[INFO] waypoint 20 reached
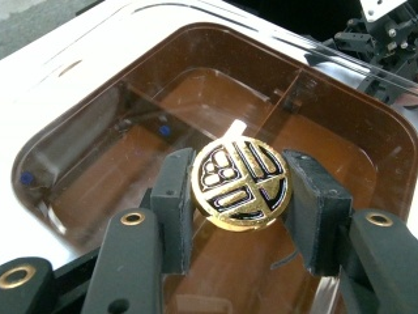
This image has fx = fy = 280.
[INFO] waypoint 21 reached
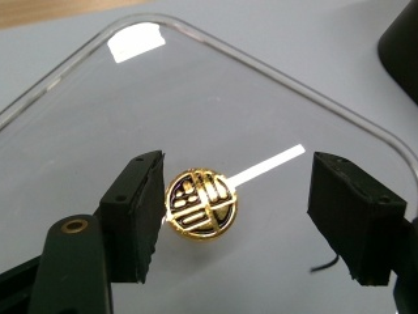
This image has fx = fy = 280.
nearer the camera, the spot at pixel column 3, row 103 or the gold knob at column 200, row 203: gold knob at column 200, row 203
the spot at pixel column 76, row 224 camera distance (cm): 6.8
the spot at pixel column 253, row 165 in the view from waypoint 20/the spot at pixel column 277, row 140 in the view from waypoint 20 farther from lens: spot at pixel column 277, row 140 in the view from waypoint 20
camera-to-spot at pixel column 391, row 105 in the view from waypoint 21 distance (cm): 21.8
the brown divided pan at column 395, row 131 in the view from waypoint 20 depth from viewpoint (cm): 27.7
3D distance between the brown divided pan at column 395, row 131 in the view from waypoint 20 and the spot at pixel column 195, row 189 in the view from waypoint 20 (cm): 26.8
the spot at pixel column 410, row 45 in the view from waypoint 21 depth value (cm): 21.0
